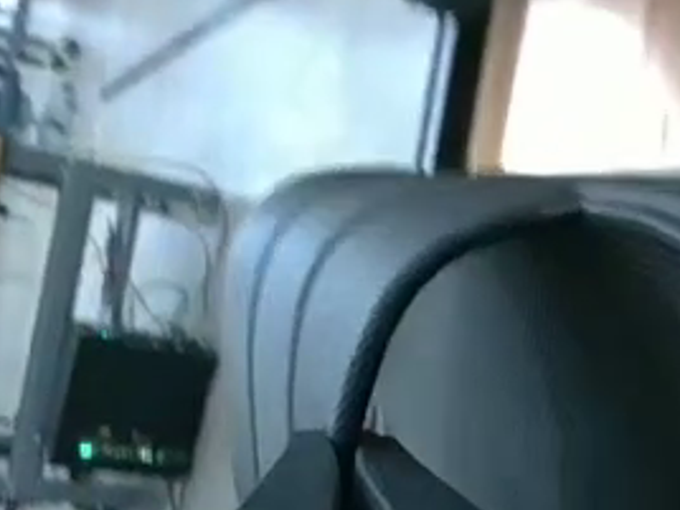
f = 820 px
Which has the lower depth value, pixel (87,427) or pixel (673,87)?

Pixel (673,87)

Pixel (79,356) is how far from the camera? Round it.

3.0 metres

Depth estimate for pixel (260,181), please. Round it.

2.9 metres

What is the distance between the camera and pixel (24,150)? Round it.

3.1 metres

